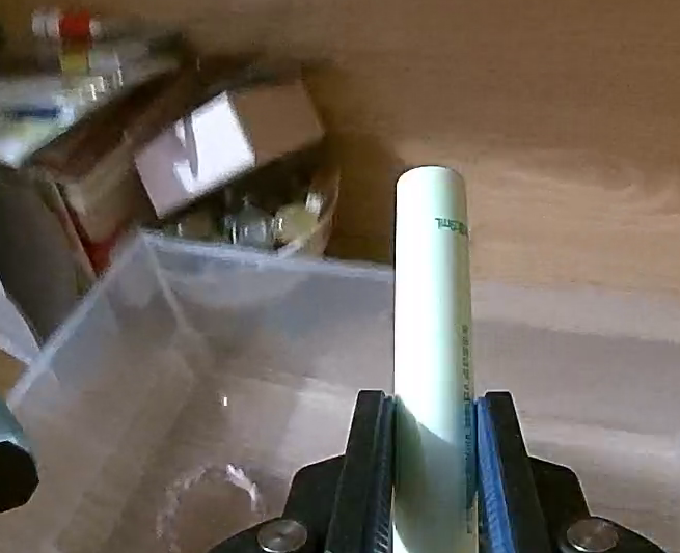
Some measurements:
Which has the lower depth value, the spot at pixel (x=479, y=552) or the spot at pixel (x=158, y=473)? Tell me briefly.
The spot at pixel (x=479, y=552), it seems.
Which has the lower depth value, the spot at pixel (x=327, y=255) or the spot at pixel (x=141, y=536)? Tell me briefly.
The spot at pixel (x=141, y=536), it seems.
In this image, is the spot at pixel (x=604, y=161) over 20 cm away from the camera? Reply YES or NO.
YES
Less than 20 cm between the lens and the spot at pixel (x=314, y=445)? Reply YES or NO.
NO
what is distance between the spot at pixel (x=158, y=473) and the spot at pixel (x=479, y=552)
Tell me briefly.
Roughly 20.8 cm in a straight line.
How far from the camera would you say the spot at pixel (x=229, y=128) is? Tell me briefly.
I'd estimate 28.2 cm.
